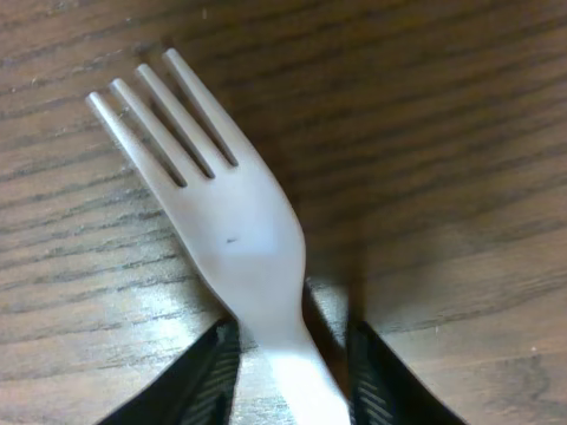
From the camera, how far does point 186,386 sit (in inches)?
2.41

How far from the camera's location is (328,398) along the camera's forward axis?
9.7 centimetres

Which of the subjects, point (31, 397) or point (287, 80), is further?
point (31, 397)

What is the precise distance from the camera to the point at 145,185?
8.3cm

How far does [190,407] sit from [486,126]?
0.075 m

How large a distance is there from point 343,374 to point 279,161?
0.191 ft

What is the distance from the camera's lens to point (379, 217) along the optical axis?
0.084m

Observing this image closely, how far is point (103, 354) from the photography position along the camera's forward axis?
99 mm

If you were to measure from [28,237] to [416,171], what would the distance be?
0.289 feet

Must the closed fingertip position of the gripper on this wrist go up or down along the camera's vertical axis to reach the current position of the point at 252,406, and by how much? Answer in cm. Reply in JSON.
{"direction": "down", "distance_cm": 1.8}

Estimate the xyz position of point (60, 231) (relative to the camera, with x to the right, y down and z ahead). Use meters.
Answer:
(-0.051, 0.004, 0.088)

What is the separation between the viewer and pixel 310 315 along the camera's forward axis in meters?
0.093

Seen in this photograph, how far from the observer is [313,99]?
0.248 feet

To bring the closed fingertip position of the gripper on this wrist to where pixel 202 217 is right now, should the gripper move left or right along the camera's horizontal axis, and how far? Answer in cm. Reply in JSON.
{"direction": "left", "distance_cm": 1.9}

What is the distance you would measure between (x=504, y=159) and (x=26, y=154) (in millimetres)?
101

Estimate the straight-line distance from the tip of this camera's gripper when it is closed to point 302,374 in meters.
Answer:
0.007

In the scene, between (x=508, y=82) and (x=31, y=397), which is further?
(x=31, y=397)

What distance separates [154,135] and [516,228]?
8.1 centimetres

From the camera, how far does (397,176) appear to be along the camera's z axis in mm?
80

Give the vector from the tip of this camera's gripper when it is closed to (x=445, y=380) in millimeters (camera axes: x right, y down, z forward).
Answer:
(41, 9, 4)

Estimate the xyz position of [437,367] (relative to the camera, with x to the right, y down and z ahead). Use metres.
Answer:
(0.040, 0.040, 0.098)

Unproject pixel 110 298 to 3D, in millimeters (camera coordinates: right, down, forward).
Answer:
(-42, 21, 93)

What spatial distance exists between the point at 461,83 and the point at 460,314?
5.4cm

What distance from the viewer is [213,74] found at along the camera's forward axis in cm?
7.5

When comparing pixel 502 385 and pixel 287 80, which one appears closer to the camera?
pixel 287 80
